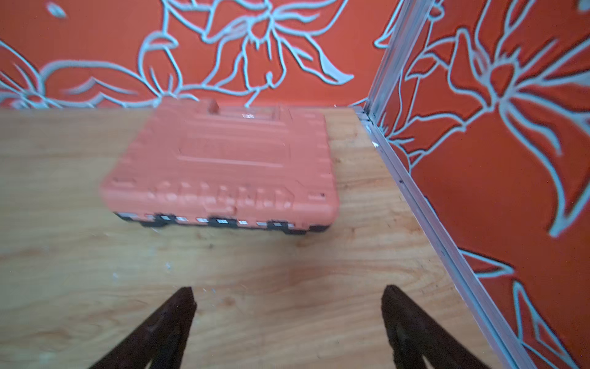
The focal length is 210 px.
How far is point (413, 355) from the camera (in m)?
0.079
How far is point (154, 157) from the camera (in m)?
0.253
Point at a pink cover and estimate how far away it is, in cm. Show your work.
Position in the image: (240, 164)
Endpoints: (121, 157), (332, 170)
Size in the image = √((332 − 121)² + (170 − 157)²) = 211 px
True size ≈ 26.0 cm
Depth = focal length × true size ÷ size in the image = 210 × 26.0 ÷ 211 = 25.9 cm
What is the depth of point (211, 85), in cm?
42.4
